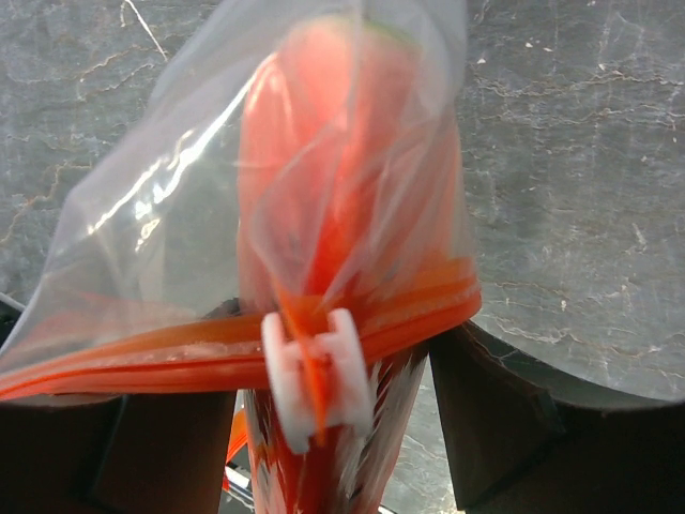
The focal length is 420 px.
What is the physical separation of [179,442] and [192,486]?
0.61 inches

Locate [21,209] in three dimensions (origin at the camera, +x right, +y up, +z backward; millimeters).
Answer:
(-341, 52, -440)

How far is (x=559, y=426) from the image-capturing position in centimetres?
5.9

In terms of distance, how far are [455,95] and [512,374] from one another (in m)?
0.214

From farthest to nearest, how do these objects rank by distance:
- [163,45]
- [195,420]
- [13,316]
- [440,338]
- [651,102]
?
[13,316]
[163,45]
[651,102]
[440,338]
[195,420]

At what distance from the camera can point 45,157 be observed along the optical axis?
412mm

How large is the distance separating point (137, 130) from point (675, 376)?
428mm

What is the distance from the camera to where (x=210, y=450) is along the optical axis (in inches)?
4.14

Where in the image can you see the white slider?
[316, 375]

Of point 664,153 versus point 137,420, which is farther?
point 664,153

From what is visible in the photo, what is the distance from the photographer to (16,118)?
41.8cm

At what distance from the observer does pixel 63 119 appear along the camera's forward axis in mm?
392

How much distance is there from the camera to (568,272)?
24.9cm

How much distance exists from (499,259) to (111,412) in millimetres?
243

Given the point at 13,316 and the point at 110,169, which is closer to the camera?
the point at 110,169

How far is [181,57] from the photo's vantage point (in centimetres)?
32.9

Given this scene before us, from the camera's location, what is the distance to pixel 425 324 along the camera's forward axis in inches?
4.17

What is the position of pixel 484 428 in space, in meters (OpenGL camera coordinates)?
(0.031, -0.037, -0.091)
